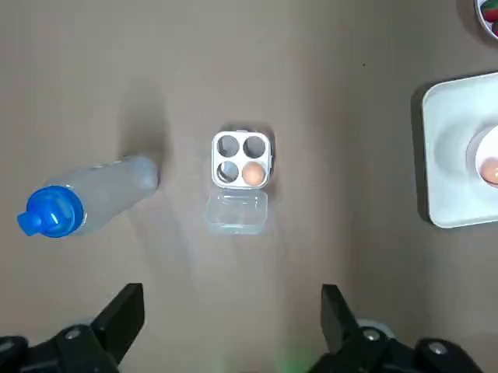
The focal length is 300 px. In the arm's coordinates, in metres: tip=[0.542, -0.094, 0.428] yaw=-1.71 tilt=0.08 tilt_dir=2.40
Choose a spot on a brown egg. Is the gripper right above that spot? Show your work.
Brown egg: at (253, 171)
Going straight down, the gripper lands at: (259, 177)
Offset right in the image ≈ -0.011 m
Offset up in the image ≈ 0.012 m
Image right, in the arm's axes = (cos(yaw), sin(yaw)) = (cos(-1.71), sin(-1.71)) = (-0.139, -0.990)
Image up, in the arm's axes = (-sin(yaw), cos(yaw)) = (0.990, -0.139)
Move = offset right * image right + offset up * image up = -0.011 * (-0.139, -0.990) + 0.012 * (0.990, -0.139) = (0.013, 0.009) m
Goal = tip + move = (0.542, -0.094) + (0.013, 0.009) = (0.555, -0.085) m
Length of the move = sqrt(0.013^2 + 0.009^2) = 0.016 m
Lined up (within 0.02 m)? 0.016 < 0.02, so yes
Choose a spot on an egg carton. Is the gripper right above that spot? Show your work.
Egg carton: at (236, 148)
Going straight down, the gripper lands at: (259, 177)
Offset right in the image ≈ -0.042 m
Offset up in the image ≈ 0.051 m
Image right, in the arm's axes = (cos(yaw), sin(yaw)) = (cos(-1.71), sin(-1.71)) = (-0.139, -0.990)
Image up, in the arm's axes = (-sin(yaw), cos(yaw)) = (0.990, -0.139)
Move = offset right * image right + offset up * image up = -0.042 * (-0.139, -0.990) + 0.051 * (0.990, -0.139) = (0.056, 0.034) m
Goal = tip + move = (0.542, -0.094) + (0.056, 0.034) = (0.598, -0.060) m
Length of the move = sqrt(0.056^2 + 0.034^2) = 0.066 m
Lined up (within 0.02 m)? 0.066 >= 0.02, so no
